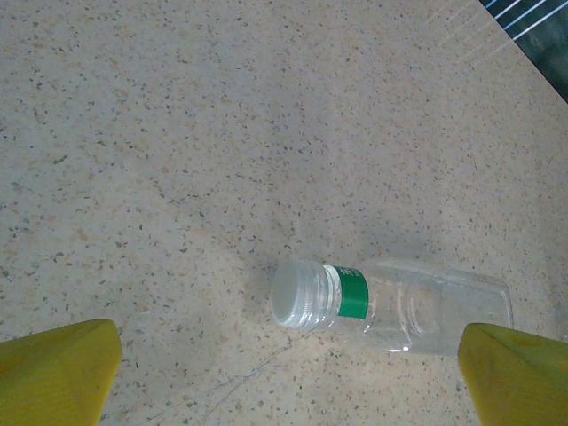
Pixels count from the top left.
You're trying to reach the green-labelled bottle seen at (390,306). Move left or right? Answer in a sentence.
For alignment with the green-labelled bottle seen at (390,306), the direction of travel is right.
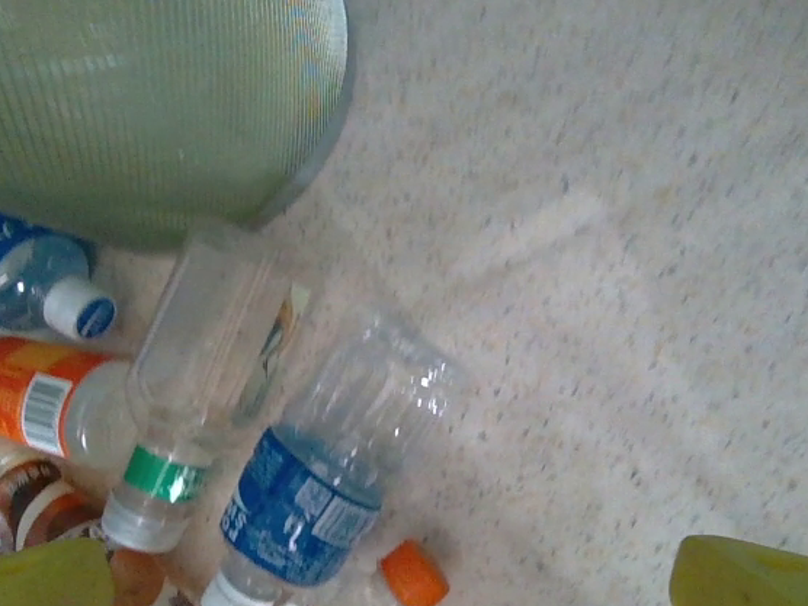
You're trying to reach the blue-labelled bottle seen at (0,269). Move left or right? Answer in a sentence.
For alignment with the blue-labelled bottle seen at (0,269), the direction of travel is left.
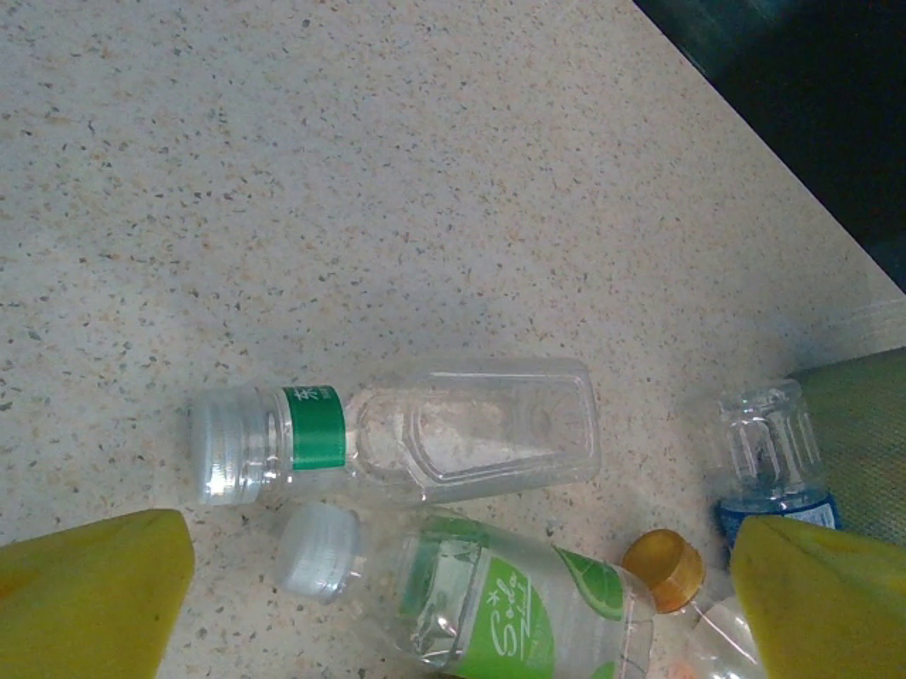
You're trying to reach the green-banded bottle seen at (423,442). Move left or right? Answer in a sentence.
For alignment with the green-banded bottle seen at (423,442), the direction of travel is left.
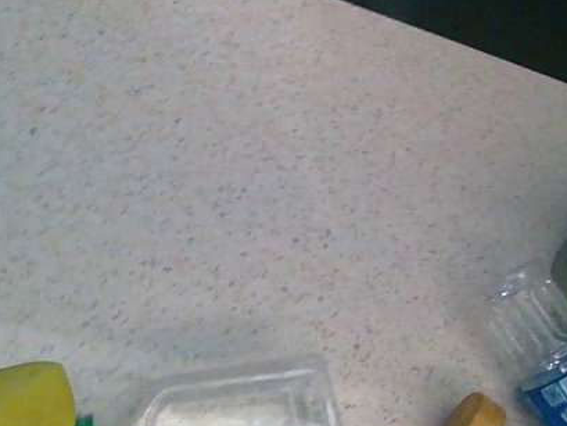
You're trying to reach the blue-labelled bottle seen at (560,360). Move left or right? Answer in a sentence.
For alignment with the blue-labelled bottle seen at (560,360), the direction of travel is right.
